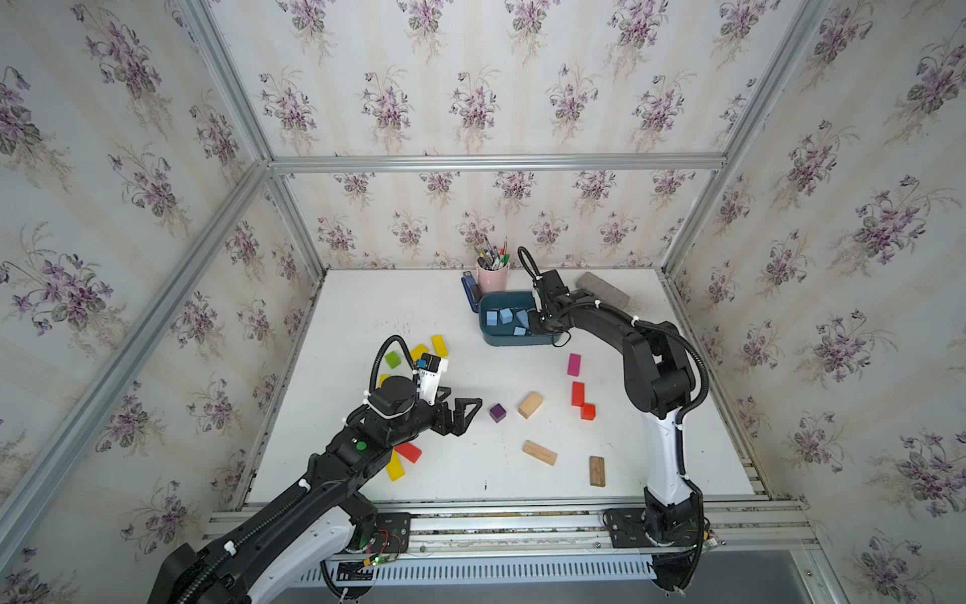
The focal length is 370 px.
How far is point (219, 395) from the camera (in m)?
0.802
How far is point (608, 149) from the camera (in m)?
0.979
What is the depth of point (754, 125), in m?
0.881
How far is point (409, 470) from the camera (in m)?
0.833
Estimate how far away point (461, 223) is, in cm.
114.1
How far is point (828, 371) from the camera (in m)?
0.727
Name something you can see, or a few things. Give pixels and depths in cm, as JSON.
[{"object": "pink pen cup", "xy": [488, 281], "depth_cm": 113.2}, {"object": "dark brown wood block", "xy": [596, 464], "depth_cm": 82.6}, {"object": "purple cube block", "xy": [497, 412], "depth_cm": 89.0}, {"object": "red long block", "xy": [577, 387], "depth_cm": 95.4}, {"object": "tan wood block", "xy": [535, 399], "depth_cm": 91.9}, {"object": "red square block", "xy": [588, 411], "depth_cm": 90.2}]
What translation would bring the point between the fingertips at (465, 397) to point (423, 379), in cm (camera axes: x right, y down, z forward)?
-7.4, -5.5, -8.1
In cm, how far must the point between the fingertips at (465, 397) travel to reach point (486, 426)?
17.5
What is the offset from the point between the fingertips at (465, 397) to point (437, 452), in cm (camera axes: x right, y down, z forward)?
-7.0, 14.9, 8.3
